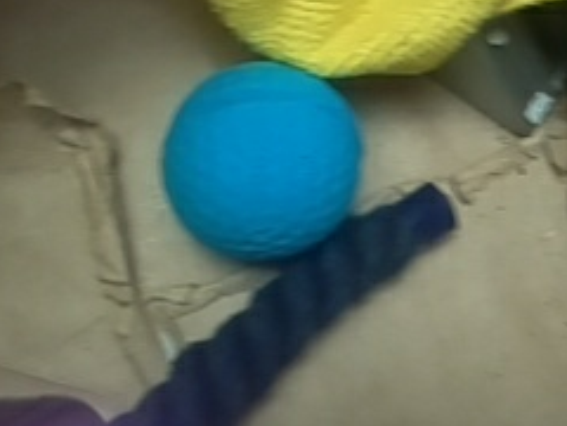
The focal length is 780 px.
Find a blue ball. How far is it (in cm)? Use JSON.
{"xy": [265, 143], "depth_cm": 15.7}
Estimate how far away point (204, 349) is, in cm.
17.0
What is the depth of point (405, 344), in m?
0.19
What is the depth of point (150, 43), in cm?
19.3
